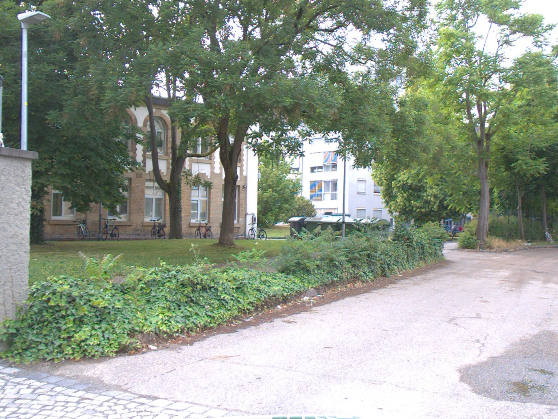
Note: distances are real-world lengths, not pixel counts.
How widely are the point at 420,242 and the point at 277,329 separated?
12130 mm

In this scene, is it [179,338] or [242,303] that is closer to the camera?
[179,338]

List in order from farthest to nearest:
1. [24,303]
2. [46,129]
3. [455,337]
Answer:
[46,129] → [455,337] → [24,303]

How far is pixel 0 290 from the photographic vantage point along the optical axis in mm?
5419

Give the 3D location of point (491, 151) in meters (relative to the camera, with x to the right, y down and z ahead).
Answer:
(12.09, -3.17, 31.87)

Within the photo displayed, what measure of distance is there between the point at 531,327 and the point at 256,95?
6840 millimetres

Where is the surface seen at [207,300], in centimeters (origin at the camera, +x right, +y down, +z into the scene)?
(-91, 109, 715)

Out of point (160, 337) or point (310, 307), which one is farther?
point (310, 307)

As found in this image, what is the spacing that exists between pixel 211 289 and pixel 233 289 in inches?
19.9

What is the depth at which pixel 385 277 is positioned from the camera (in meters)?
14.1

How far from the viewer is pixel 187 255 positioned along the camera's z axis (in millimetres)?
17531

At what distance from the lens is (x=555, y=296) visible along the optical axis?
11819mm

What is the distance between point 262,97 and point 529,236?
31.2 m

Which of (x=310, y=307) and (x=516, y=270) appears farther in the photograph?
(x=516, y=270)

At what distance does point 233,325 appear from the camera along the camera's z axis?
7.21m

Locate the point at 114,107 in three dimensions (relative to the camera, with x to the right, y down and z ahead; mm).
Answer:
(-3294, -1945, 11328)

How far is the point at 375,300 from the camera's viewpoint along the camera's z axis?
401 inches

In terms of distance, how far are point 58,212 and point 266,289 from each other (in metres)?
29.0

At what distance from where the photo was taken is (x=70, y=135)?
14.3 metres

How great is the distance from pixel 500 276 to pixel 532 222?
2631cm

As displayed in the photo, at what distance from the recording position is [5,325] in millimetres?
5474

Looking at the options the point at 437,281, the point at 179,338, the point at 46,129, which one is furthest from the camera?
the point at 46,129

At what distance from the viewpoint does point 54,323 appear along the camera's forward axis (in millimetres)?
5644
